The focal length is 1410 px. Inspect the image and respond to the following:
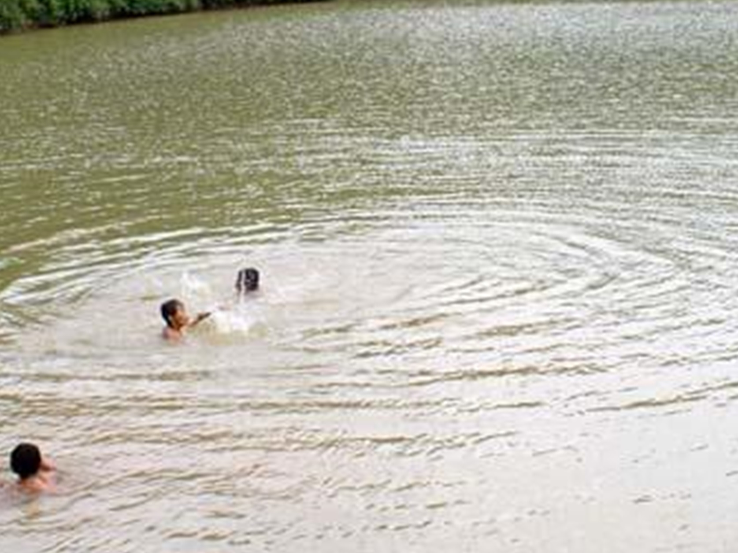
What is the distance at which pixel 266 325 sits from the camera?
31.6ft

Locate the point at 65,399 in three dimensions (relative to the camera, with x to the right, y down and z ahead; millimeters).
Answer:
(-1759, 705, 8418)

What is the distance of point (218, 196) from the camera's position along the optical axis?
1427 centimetres

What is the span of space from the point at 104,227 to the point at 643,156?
603cm

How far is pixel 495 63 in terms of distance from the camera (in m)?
26.9

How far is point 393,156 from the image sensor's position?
16230 mm

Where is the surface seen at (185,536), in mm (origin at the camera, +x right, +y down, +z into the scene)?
(-831, 1177, 6614)

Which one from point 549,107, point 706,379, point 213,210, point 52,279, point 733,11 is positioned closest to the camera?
point 706,379

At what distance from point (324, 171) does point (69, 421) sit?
7.68 m

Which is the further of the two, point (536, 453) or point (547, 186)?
point (547, 186)

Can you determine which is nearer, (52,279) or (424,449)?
(424,449)

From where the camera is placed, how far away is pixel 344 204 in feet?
44.2

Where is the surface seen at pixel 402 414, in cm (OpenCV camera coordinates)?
(19, 75, 791)

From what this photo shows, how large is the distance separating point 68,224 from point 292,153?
4202 mm

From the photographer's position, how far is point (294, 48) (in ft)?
106

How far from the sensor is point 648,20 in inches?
1446

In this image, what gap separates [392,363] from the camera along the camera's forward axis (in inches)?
344

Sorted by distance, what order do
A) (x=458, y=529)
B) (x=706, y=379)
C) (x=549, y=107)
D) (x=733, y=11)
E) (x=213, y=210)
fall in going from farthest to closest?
1. (x=733, y=11)
2. (x=549, y=107)
3. (x=213, y=210)
4. (x=706, y=379)
5. (x=458, y=529)

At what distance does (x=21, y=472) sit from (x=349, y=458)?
5.31 ft

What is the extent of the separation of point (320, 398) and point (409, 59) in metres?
20.7

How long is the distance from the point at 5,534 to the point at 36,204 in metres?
7.76

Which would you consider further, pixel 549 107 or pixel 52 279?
pixel 549 107

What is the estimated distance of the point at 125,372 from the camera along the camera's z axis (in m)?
8.82
